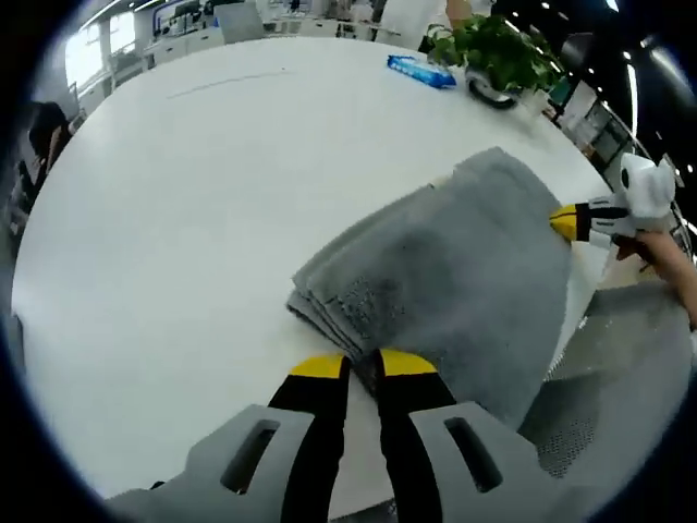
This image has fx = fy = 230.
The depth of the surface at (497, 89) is 403 millimetres.
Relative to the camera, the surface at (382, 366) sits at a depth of 90 millimetres.
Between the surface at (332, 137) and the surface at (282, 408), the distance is 232 millimetres.
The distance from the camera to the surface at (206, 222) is 144 millimetres.
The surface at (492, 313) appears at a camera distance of 131 millimetres.
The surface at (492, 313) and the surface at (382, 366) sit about 89 millimetres from each other.
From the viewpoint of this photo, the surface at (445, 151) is 250 millimetres away.
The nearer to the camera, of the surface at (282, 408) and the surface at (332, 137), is the surface at (282, 408).
